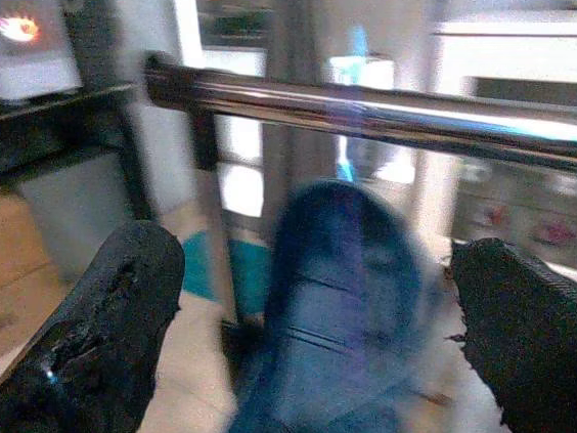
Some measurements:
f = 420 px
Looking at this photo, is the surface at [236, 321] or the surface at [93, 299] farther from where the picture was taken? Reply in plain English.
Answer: I'd go with the surface at [236, 321].
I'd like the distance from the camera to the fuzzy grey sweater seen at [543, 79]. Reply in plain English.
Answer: This photo doesn't show any fuzzy grey sweater.
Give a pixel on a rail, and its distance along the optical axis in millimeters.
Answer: [368, 106], 184 millimeters
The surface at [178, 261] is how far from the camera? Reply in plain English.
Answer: I'd say 91 millimeters.
